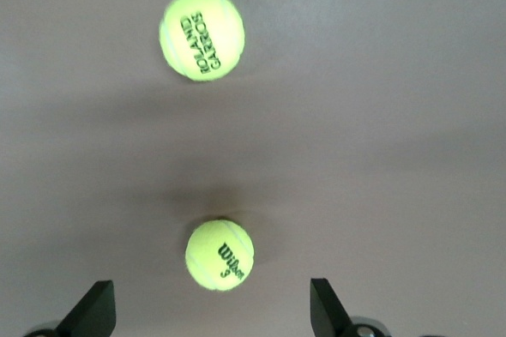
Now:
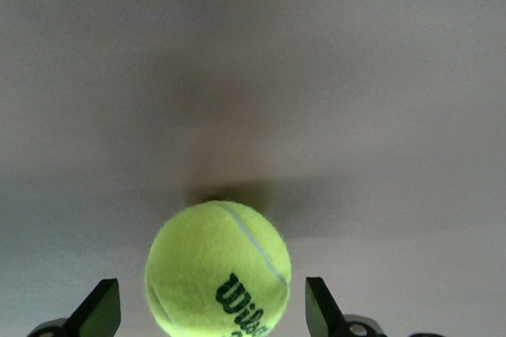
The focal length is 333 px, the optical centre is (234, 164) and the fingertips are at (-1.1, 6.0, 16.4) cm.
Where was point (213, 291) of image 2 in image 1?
[216, 249]
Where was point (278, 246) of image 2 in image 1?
[246, 238]
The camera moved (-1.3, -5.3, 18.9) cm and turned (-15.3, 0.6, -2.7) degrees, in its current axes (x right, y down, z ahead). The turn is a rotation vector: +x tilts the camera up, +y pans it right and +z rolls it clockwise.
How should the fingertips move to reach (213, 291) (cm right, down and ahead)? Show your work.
Same point in image 1: (216, 249)
Lens distortion: small
With the camera's turn undone = (216, 249) rotated by (15.3, -0.6, 2.7) degrees = (211, 157)
Shift in y = 157 - 291 = -134 px
Pixels from centre = 157 - 164 = -7 px
Depth = (focal length * move down - pixels from centre * move ahead) / shift = (333 * (-5.3) - (-7) * 18.9) / (-134) = (-1764.9 - (-132.3)) / (-134) = -1632.6 / (-134) = 12.2 cm
Right of the camera = (x - centre x) * depth / focal length = (213 - 234) * 12.2 / 333 = -0.8 cm
Down from the camera = (y - centre y) * depth / focal length = (291 - 164) * 12.2 / 333 = 4.7 cm
From the fingertips = (right, down, depth) - fingertips = (-0.8, 4.7, 12.2) - (-1.1, 6.0, 16.4) = (0.3, -1.3, -4.2) cm
Between the fingers? maybe
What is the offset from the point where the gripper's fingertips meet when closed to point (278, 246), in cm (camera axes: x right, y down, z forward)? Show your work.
Same point in image 1: (246, 238)
Lens distortion: small
With the camera's turn undone = (246, 238) rotated by (15.3, -0.6, 2.7) degrees = (241, 148)
Shift in y = 148 - 246 = -98 px
Pixels from centre = 148 - 164 = -16 px
Depth = (focal length * move down - pixels from centre * move ahead) / shift = (333 * (-5.3) - (-16) * 18.9) / (-98) = (-1764.9 - (-302.4)) / (-98) = -1462.5 / (-98) = 14.9 cm
Right of the camera = (x - centre x) * depth / focal length = (278 - 234) * 14.9 / 333 = 2.0 cm
Down from the camera = (y - centre y) * depth / focal length = (246 - 164) * 14.9 / 333 = 3.7 cm
From the fingertips = (right, down, depth) - fingertips = (2.0, 3.7, 14.9) - (-1.1, 6.0, 16.4) = (3.1, -2.3, -1.5) cm
Between the fingers? no
